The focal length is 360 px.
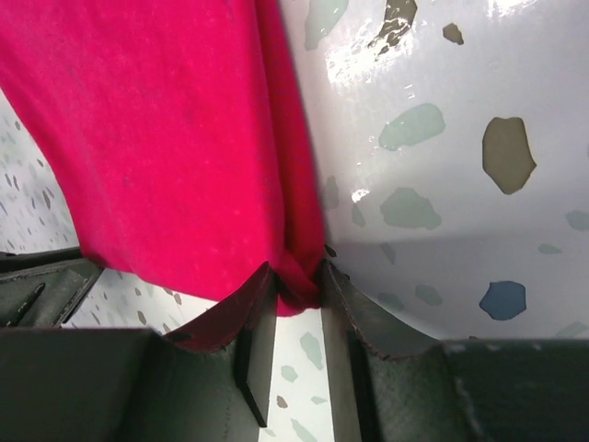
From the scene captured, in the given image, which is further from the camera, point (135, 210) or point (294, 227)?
point (135, 210)

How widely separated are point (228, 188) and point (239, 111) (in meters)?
0.035

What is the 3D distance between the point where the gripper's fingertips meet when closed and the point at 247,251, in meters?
0.029

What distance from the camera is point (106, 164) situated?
201mm

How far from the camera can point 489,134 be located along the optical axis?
3.76 inches

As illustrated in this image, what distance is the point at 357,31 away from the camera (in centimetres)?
10.5

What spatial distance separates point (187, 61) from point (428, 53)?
0.094 m

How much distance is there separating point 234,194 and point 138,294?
180 mm

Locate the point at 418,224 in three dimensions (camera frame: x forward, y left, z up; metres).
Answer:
(0.118, -0.038, 0.001)

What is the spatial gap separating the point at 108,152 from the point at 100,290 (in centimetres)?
19.8

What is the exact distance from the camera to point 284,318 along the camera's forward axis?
183mm

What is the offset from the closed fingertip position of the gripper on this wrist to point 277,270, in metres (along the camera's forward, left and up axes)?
(-0.006, 0.008, 0.001)

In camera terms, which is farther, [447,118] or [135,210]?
[135,210]

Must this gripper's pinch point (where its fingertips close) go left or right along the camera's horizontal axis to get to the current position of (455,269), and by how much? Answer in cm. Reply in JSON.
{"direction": "right", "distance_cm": 5.1}

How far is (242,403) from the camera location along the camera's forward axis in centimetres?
7.0

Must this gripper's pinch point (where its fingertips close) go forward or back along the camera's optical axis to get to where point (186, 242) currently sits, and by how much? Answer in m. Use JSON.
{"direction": "forward", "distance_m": 0.038}

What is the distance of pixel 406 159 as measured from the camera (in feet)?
0.367

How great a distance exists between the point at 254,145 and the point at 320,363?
112 mm

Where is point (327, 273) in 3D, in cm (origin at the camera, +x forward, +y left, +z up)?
(12.7, -0.9, -1.6)

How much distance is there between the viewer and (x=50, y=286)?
0.247m

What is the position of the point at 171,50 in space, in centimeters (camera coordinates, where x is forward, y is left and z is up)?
(14.5, 5.3, 7.1)

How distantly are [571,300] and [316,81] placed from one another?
3.94 inches

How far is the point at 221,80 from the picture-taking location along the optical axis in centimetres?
13.8

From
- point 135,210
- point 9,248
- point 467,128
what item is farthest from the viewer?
point 9,248

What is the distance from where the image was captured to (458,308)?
121mm

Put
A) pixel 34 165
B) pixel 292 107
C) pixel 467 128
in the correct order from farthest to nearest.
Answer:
1. pixel 34 165
2. pixel 292 107
3. pixel 467 128

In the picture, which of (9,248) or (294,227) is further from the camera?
(9,248)
